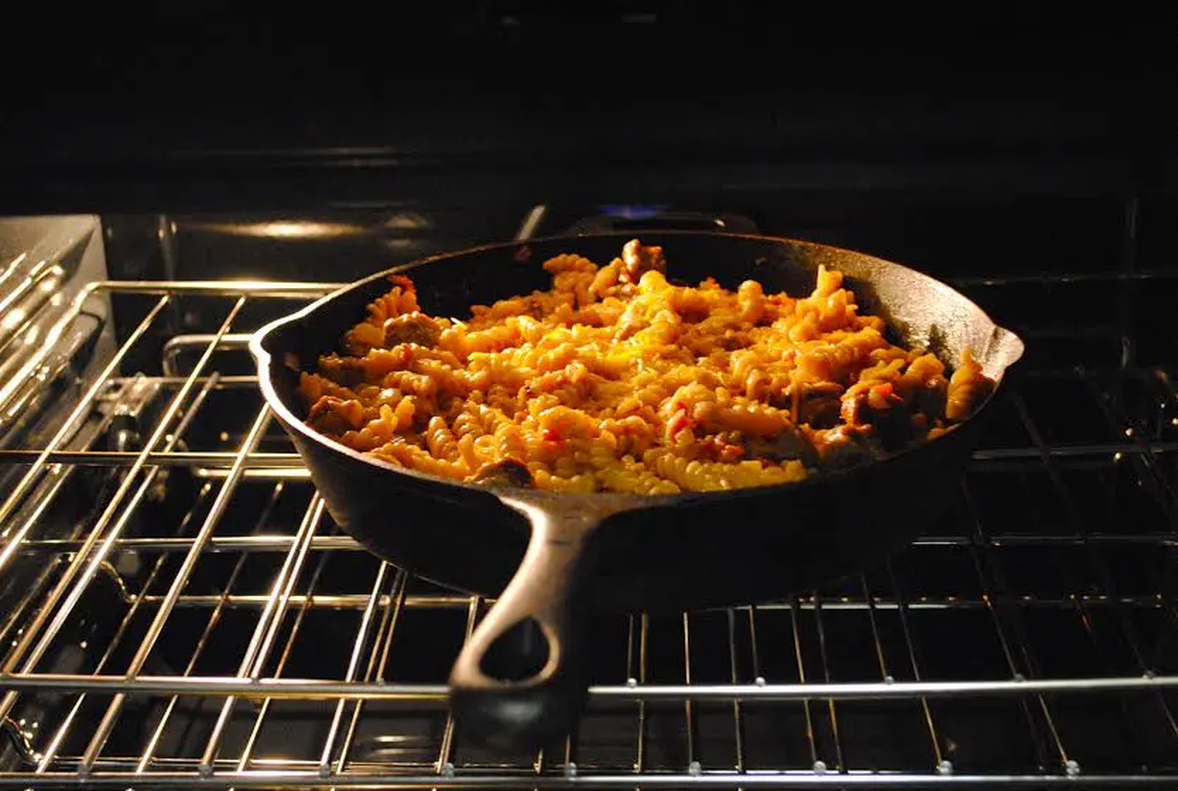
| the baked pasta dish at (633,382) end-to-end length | 267 mm. |
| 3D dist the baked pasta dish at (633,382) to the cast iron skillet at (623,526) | 165 mm. |
